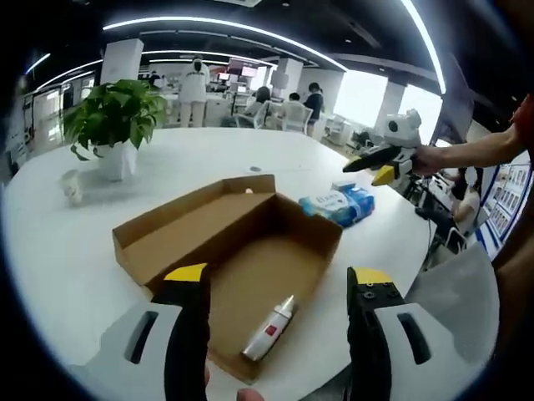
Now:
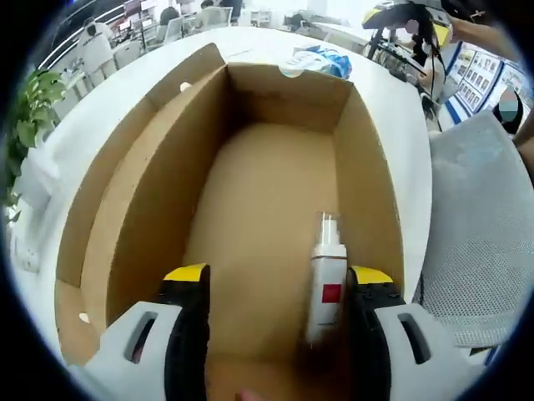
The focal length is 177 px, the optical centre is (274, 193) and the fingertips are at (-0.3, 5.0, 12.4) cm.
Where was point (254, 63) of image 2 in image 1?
[291, 198]
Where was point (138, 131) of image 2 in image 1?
[209, 199]
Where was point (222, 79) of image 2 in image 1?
[270, 202]
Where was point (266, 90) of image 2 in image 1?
[292, 218]
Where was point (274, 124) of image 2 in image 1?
[290, 240]
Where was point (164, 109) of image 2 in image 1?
[231, 196]
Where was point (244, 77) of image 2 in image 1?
[283, 205]
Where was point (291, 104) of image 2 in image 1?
[304, 231]
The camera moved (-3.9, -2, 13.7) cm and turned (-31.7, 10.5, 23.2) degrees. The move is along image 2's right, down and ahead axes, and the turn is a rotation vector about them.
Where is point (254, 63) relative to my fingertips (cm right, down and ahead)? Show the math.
In image 1: (291, 198)
Lens distortion: too large to triangulate
Depth ≈ 16.0 cm
Right of the camera ≈ -2.3 cm
Down from the camera ≈ -14.7 cm
From the fingertips = (right, down, depth) - fingertips = (-2.3, -14.7, 16.0) - (-0.3, 5.0, 12.4) = (-2.0, -19.7, 3.6) cm
Between the fingers? no
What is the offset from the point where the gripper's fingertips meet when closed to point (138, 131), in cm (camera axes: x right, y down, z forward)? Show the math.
In image 1: (209, 199)
Lens distortion: too large to triangulate
Depth ≈ 18.9 cm
Right of the camera ≈ -19.9 cm
Down from the camera ≈ -9.1 cm
From the fingertips = (right, down, depth) - fingertips = (-19.9, -9.1, 18.9) - (-0.3, 5.0, 12.4) = (-19.6, -14.1, 6.5) cm
Between the fingers? no
